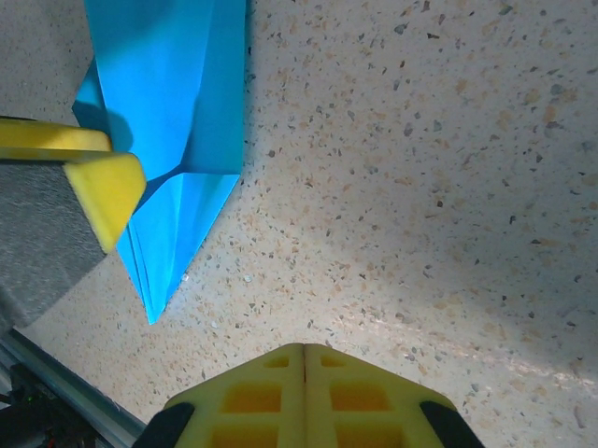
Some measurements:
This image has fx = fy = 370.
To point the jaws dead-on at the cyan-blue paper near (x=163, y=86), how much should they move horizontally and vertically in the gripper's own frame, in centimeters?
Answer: 6.8 centimeters to the left and 5.6 centimeters up.
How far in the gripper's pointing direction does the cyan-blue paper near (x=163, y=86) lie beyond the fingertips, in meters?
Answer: 0.119 meters.
